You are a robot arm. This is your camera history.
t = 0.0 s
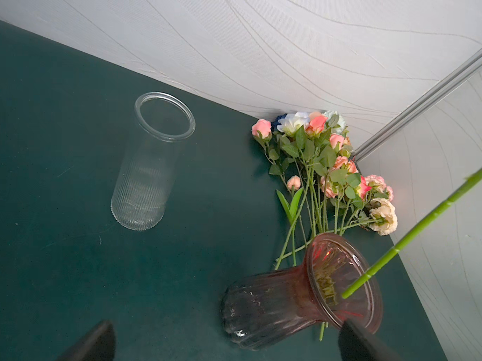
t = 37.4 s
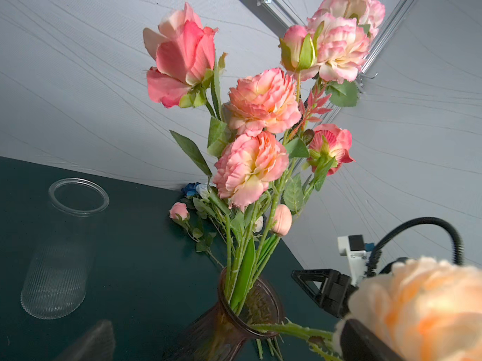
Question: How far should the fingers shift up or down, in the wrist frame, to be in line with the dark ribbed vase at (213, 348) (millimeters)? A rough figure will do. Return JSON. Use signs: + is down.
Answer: {"down_mm": 207}

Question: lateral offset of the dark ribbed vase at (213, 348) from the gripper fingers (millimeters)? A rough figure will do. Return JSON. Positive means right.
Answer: {"right_mm": -13}

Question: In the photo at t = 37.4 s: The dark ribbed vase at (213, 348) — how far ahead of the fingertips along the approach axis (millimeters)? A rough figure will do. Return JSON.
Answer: {"answer_mm": 131}

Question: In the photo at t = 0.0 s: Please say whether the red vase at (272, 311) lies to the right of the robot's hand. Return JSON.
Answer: {"answer": true}

